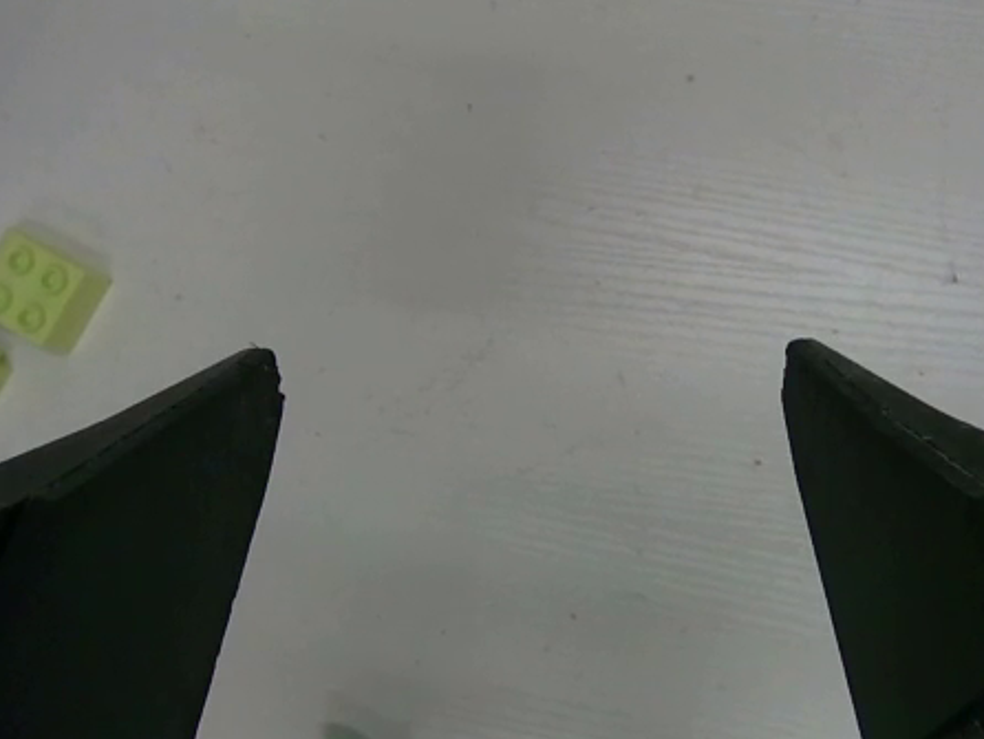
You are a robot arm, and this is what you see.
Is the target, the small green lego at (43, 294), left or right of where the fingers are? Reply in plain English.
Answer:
The answer is left.
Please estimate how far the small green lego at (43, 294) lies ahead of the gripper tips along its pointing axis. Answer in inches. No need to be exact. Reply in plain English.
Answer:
It's 5 inches.
